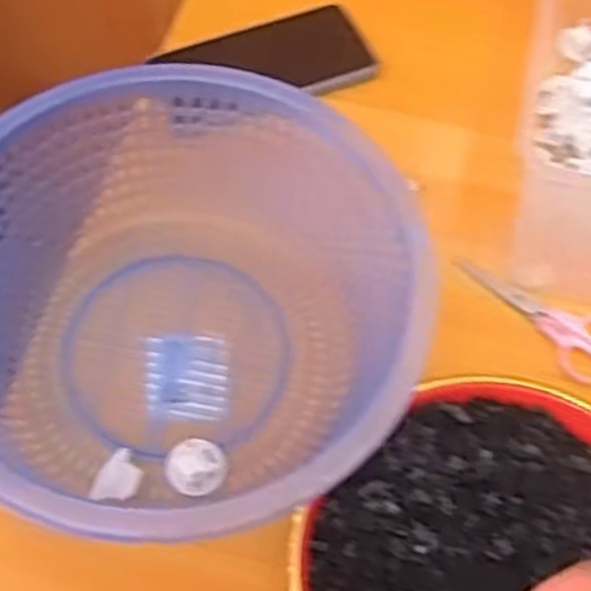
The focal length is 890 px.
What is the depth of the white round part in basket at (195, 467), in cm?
51.5
